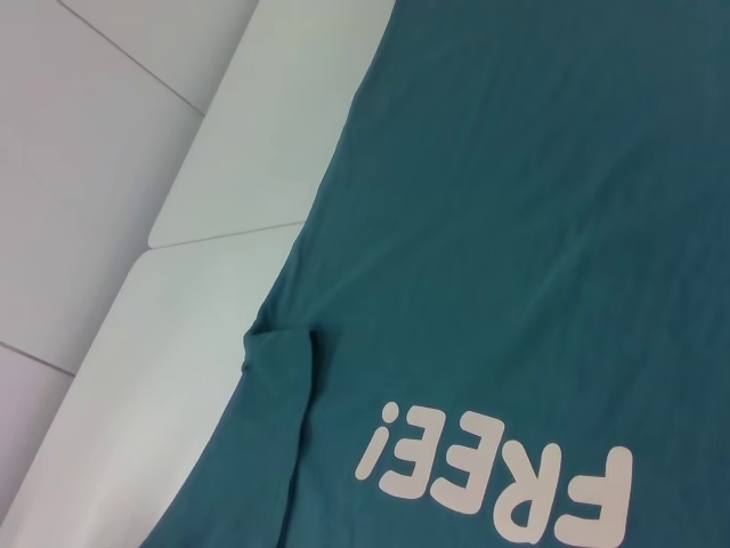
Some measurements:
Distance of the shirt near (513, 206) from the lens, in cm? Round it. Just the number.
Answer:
46
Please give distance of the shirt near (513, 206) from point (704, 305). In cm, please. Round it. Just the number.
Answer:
15
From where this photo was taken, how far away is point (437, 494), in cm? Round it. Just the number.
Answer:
39
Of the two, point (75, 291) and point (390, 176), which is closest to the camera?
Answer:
point (390, 176)
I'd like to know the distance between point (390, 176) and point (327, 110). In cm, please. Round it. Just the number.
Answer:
17
